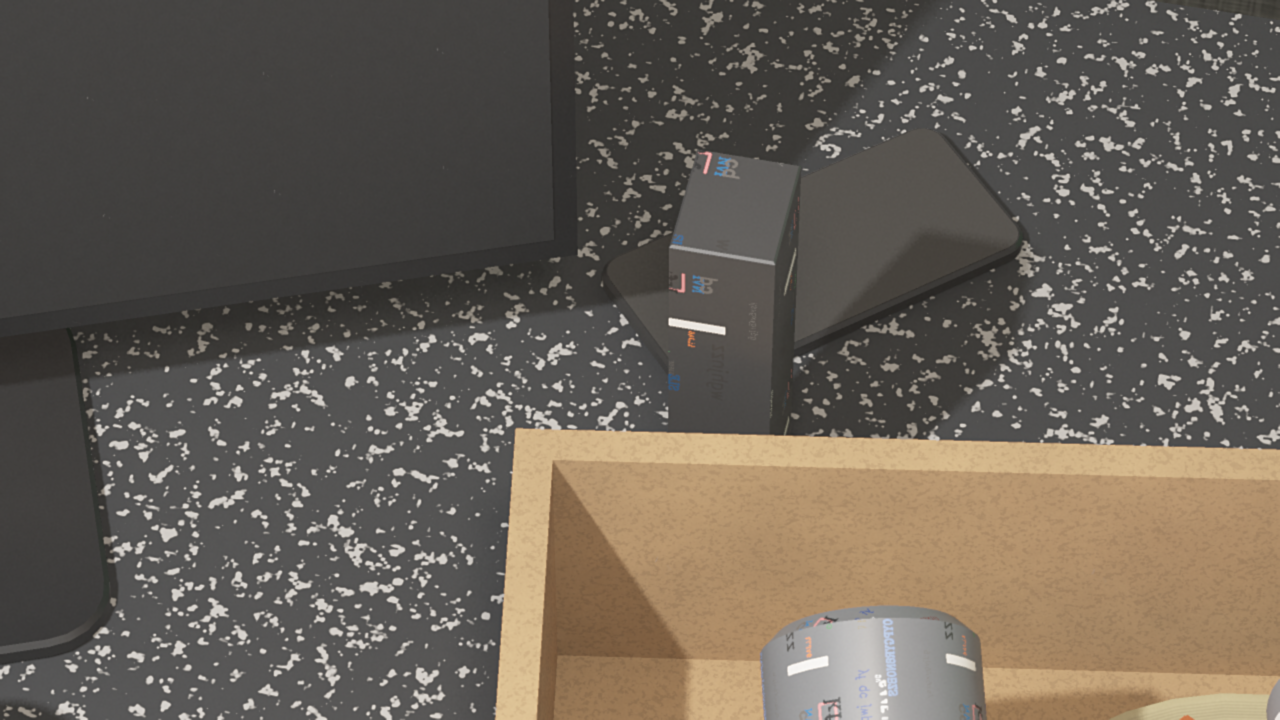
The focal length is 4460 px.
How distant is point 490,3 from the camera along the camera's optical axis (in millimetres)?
1556

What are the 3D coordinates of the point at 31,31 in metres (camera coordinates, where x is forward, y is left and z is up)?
(1.524, 0.208, 0.112)

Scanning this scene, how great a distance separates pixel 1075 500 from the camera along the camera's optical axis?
157.7 cm

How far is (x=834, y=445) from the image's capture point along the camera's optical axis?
1574 mm

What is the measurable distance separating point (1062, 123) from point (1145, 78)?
0.044 meters

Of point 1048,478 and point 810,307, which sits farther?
point 810,307

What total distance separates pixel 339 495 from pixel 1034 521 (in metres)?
0.285

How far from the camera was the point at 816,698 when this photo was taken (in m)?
1.457

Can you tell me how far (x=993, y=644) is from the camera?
1645 millimetres

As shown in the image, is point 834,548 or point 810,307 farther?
point 810,307

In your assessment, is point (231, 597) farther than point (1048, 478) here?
Yes

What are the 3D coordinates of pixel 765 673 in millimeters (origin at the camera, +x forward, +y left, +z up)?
(1482, -42, -104)

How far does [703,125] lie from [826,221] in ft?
0.255

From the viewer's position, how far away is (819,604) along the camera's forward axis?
1.629 m

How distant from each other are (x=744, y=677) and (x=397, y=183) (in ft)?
0.736

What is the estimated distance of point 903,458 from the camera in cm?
157.0

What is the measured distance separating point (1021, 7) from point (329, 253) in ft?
1.246

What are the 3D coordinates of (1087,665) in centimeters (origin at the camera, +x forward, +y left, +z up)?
(165.3, -16.6, -11.3)

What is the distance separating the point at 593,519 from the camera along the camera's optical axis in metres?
1.595

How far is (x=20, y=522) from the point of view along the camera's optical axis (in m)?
1.691

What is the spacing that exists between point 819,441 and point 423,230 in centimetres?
17.5
